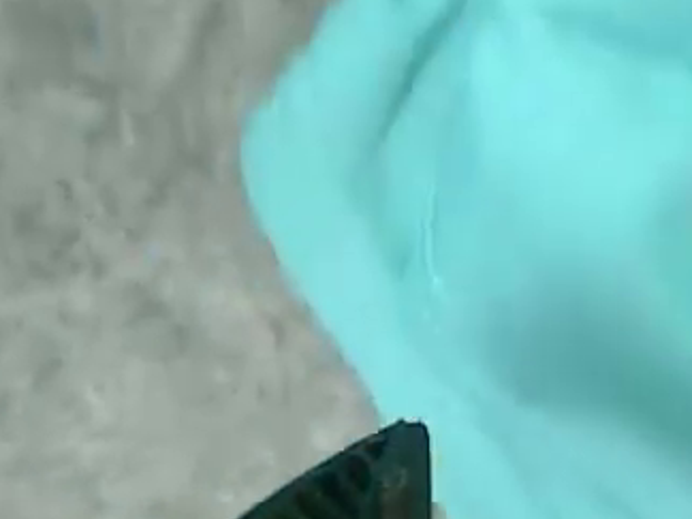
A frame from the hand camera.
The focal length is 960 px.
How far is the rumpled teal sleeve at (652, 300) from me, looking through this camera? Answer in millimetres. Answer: Roughly 135 mm.
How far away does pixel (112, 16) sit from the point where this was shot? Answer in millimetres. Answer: About 139 mm.
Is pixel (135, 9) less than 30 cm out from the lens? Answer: Yes
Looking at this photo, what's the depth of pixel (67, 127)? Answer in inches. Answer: That's 5.9 in.
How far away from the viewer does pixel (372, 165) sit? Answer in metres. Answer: Its depth is about 0.142 m.
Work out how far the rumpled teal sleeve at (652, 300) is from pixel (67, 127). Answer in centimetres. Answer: The distance is about 8.9 cm.
